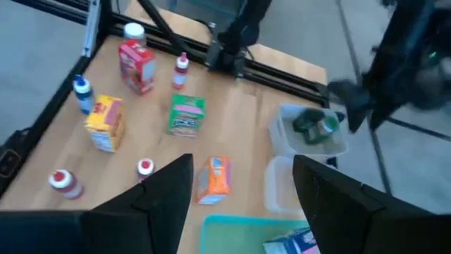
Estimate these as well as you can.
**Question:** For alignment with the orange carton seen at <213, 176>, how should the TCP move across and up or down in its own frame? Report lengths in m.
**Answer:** 0.031 meters to the left, then 0.179 meters down

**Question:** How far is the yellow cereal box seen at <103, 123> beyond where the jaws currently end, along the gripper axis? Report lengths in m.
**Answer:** 0.287 meters

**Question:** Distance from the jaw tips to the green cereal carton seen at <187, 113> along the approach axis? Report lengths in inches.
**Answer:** 14.3 inches

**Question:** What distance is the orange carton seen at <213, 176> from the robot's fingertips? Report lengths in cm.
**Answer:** 32.3 centimeters

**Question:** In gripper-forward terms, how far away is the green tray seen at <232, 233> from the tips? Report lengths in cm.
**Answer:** 29.0 centimeters

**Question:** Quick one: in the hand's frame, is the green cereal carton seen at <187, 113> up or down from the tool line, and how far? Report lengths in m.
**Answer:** 0.089 meters down

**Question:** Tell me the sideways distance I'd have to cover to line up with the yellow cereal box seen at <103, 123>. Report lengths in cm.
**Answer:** 22.6 centimeters to the left

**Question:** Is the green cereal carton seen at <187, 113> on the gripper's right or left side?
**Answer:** left

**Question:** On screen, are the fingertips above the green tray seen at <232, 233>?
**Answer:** yes

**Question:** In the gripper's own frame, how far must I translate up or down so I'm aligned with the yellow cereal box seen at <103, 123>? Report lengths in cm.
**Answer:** 8.5 centimeters down

